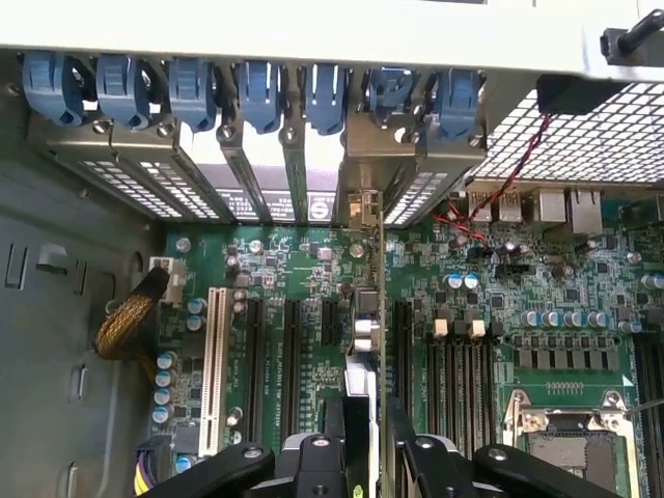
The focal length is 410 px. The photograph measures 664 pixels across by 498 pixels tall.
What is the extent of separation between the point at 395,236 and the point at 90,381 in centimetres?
17.1

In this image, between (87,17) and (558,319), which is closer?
(87,17)

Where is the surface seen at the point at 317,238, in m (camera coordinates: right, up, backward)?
(-0.008, 0.009, -0.241)

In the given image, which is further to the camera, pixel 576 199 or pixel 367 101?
pixel 576 199

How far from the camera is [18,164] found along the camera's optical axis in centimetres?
12.7

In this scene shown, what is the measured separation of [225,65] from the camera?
0.12m

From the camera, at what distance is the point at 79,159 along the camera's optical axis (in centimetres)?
13.9

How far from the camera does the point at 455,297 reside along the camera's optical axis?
23.8cm

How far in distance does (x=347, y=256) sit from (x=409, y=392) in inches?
3.30

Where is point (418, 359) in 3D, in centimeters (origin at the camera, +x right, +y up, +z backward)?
(4.9, -6.0, -23.0)

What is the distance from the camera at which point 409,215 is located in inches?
8.29

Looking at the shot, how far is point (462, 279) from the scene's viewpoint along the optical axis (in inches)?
9.37

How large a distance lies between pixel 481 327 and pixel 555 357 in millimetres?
53

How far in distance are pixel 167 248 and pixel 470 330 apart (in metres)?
0.18

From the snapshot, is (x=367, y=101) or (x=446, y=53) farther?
(x=367, y=101)

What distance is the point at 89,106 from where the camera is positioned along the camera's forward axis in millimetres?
129

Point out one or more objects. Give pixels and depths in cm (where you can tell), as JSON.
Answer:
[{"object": "silver processor socket", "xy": [564, 446], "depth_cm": 22.5}, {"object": "gpu", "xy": [368, 311]}]

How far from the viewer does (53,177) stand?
0.473 ft
